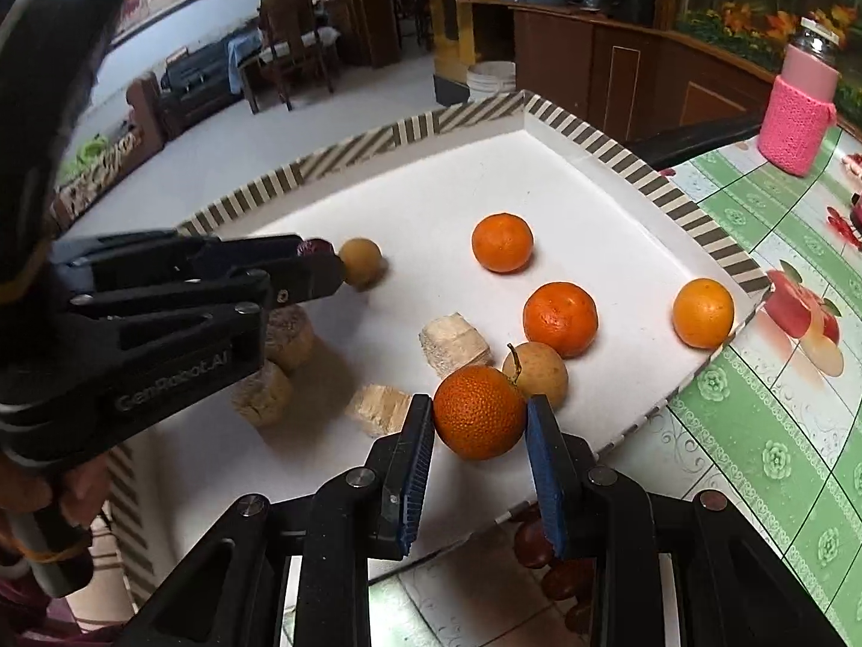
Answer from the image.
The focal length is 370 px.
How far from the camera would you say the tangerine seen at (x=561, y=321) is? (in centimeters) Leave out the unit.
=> 14.6
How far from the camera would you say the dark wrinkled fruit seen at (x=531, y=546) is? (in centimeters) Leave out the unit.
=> 12.4
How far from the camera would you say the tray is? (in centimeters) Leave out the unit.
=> 23.5
